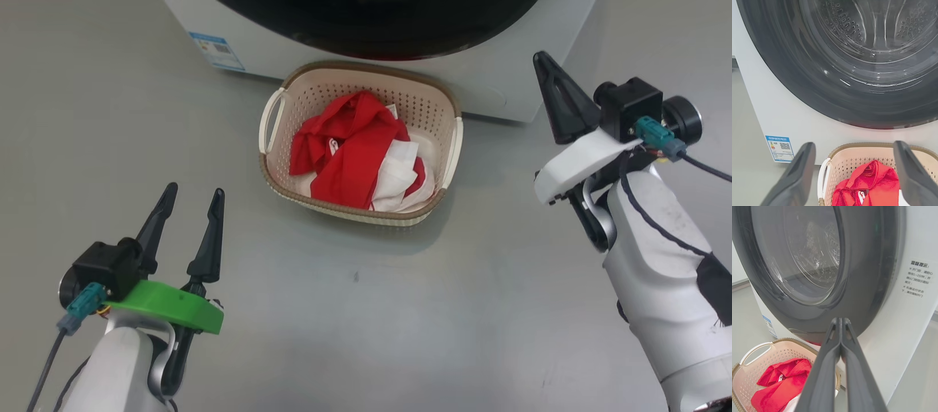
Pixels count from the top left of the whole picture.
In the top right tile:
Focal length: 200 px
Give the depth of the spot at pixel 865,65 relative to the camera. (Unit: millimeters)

Estimated at 434 mm.

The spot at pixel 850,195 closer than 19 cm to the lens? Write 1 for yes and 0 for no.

0

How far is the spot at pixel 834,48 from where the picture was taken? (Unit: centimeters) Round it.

Approximately 43 cm.

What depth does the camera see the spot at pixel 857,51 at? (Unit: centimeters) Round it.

It's 44 cm away.

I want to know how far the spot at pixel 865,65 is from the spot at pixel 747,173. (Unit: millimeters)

That's roughly 427 mm.

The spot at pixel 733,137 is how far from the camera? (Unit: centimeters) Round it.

Approximately 66 cm.

